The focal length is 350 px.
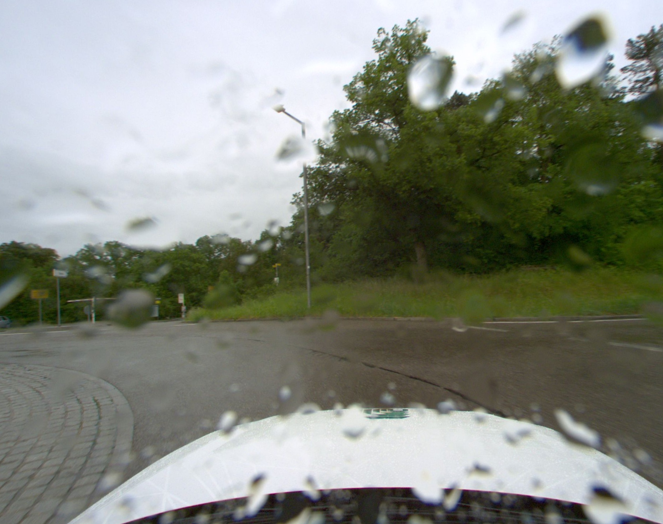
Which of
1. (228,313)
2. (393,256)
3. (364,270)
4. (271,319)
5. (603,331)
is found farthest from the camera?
(393,256)

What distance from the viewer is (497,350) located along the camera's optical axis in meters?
5.99

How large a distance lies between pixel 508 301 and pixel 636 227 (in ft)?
45.4

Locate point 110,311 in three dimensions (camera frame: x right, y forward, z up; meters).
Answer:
(-27.43, 47.39, -6.33)

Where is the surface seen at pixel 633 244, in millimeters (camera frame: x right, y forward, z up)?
(14825, 15256, 857)

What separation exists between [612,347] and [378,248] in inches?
894

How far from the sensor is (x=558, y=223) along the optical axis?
57.4ft

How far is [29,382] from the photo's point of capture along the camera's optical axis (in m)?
6.63

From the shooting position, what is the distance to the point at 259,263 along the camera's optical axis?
106ft

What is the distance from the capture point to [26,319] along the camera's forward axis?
44.6 meters

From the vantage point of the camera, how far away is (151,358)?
26.7 ft

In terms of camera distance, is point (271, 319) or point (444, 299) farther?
point (271, 319)

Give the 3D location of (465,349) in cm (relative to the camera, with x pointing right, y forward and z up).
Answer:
(260, 634, -166)

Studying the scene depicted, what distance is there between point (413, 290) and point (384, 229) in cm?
1299

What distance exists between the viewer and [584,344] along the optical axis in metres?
5.86

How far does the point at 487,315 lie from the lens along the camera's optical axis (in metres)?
9.75

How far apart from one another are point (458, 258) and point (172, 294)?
63.2 m

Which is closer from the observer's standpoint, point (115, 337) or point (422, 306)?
point (422, 306)

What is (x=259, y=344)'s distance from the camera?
8.69 meters

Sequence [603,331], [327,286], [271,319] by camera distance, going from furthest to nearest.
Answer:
1. [327,286]
2. [271,319]
3. [603,331]

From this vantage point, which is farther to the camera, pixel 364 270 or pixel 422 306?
pixel 364 270

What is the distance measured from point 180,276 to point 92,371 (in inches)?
2726

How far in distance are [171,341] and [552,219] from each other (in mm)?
18924
